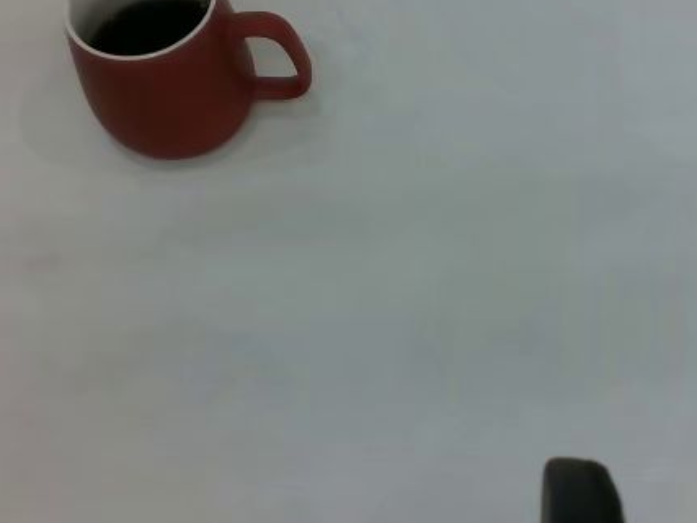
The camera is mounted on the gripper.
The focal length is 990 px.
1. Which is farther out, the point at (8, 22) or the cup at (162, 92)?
point at (8, 22)
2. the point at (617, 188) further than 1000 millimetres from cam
No
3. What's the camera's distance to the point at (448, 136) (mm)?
576
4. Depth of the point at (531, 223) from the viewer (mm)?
544
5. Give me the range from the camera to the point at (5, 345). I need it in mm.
530
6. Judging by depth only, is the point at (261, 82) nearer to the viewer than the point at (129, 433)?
No
